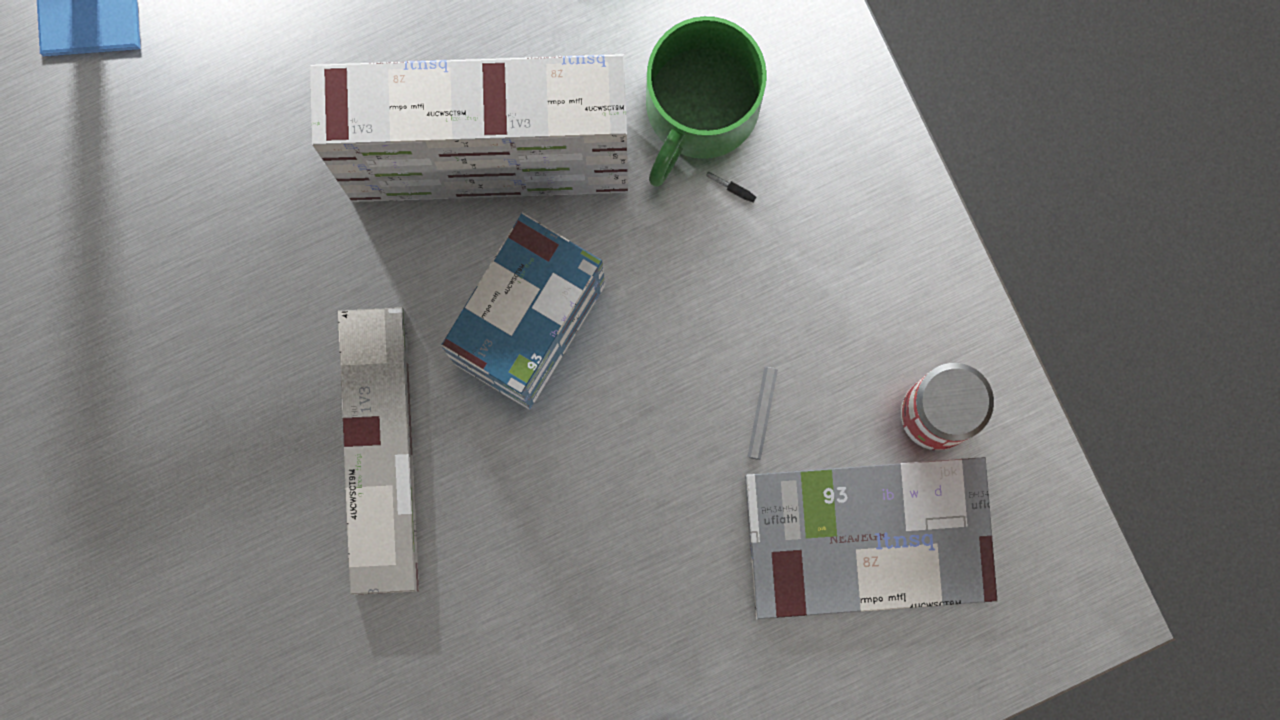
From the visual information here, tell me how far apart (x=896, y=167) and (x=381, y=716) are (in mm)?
541

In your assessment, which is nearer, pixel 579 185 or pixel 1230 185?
pixel 579 185

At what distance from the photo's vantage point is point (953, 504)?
2.264 meters

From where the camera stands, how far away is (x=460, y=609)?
2.282 meters

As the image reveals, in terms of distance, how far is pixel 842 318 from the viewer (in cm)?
229.9

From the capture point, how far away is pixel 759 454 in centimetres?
228.3

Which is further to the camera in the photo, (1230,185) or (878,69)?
(1230,185)

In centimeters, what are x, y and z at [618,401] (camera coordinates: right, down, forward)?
(-1.5, 3.0, 229.4)

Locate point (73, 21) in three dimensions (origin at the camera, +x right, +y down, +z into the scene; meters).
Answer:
(-0.408, -0.244, 2.300)

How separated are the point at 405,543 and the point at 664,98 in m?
0.372

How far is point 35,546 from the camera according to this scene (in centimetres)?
228.5

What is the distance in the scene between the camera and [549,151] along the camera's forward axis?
82.17 inches

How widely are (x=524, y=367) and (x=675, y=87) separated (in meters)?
0.290

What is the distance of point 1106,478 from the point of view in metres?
3.002

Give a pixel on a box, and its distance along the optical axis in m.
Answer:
(378,451), 2.251 m

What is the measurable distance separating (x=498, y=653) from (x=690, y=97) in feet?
1.389

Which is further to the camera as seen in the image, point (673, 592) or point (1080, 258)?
point (1080, 258)

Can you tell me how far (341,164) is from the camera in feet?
6.935
